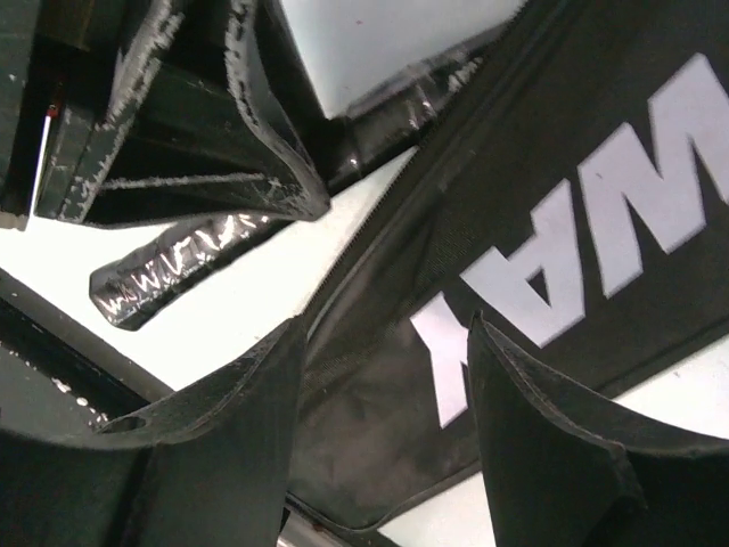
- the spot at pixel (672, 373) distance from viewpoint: 0.21 m
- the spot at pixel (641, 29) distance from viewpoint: 0.15 m
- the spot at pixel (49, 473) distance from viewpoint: 0.04 m
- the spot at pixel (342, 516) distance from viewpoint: 0.24 m
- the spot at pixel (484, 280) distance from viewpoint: 0.18 m
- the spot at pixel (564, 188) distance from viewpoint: 0.17 m
